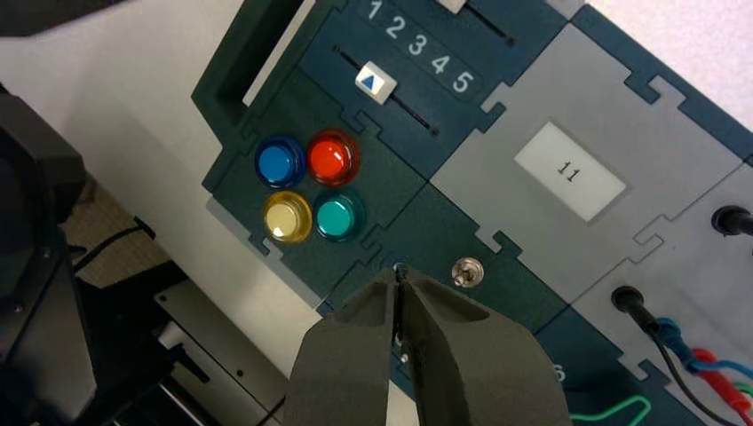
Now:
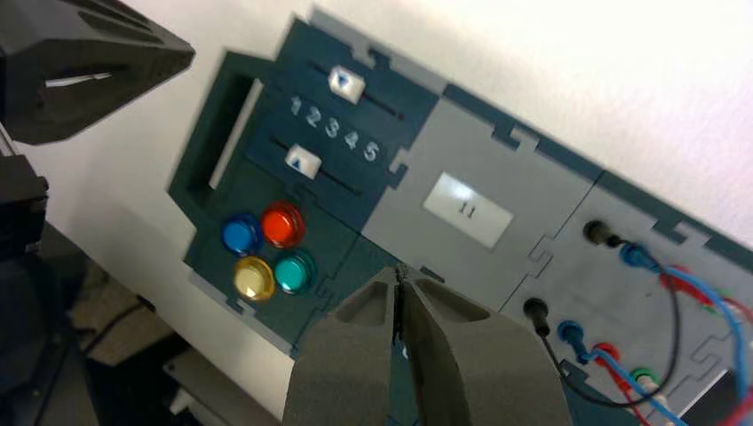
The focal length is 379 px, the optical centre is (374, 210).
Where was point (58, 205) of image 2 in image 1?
[52, 101]
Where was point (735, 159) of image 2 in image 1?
out of view
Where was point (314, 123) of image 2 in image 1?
[394, 33]
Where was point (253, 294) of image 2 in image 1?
[282, 234]
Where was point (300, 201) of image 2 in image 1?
[360, 131]
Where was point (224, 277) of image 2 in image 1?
[250, 210]
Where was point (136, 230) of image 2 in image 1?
[141, 143]
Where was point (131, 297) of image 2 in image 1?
[128, 219]
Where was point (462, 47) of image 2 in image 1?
out of view
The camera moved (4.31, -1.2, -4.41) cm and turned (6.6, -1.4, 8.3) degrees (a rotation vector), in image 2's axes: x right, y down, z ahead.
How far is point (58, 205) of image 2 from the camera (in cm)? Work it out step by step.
In image 1: (52, 101)
Lens distortion: small
Corrected for the turn = (52, 101) rotated by (-6.6, 1.4, -8.3) degrees = (65, 193)
Shift in y = 193 - 205 = -12 px
Pixels from centre = 193 - 210 = -17 px
Depth = (focal length * move down - pixels from centre * move ahead) / shift = (379 * (-1.2) - (-17) * (-4.41)) / (-12) = (-454.8 - 74.97) / (-12) = -529.77 / (-12) = 44.1 cm
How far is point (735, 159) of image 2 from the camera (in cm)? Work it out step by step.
In image 1: out of view, so can't triangulate
Depth ~ 26.0 cm
